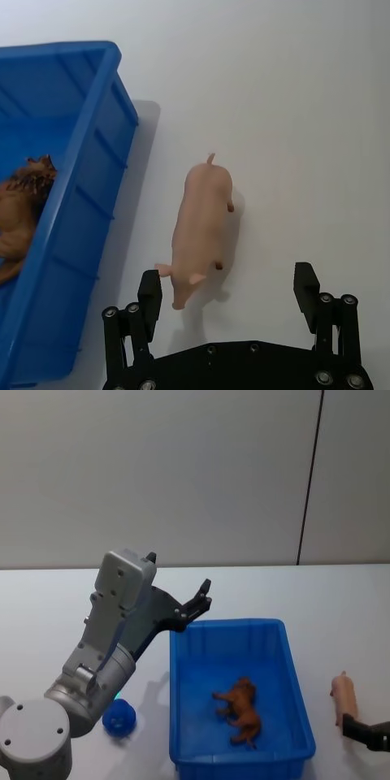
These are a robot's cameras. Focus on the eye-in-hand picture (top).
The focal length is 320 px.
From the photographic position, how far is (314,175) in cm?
24.2

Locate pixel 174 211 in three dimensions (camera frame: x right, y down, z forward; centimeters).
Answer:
(-1.6, 1.2, 25.2)

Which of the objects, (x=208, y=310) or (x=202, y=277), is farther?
(x=208, y=310)

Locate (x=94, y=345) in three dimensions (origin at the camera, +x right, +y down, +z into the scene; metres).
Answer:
(-0.067, 0.100, 0.217)

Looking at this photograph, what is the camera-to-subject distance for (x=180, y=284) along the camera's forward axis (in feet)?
0.599

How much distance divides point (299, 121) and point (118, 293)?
0.200 meters

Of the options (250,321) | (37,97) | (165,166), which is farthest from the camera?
(37,97)

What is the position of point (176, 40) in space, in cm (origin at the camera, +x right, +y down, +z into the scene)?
(-2.0, -17.1, 35.5)

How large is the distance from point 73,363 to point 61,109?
222 millimetres

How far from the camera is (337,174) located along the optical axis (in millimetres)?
238

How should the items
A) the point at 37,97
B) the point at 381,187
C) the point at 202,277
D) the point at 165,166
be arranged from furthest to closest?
1. the point at 37,97
2. the point at 165,166
3. the point at 381,187
4. the point at 202,277

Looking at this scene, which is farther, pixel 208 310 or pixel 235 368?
pixel 208 310

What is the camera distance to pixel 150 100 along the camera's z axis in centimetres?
31.7

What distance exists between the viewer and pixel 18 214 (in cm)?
23.9

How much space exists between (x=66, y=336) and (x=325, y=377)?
0.162m

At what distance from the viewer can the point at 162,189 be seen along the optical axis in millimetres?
264

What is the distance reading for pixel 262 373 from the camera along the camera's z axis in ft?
0.327

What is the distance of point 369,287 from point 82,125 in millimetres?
214

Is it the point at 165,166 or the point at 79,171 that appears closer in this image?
the point at 79,171

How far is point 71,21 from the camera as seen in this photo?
0.414m

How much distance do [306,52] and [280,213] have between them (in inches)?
6.98

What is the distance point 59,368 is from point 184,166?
165 mm

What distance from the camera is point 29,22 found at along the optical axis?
0.433 m
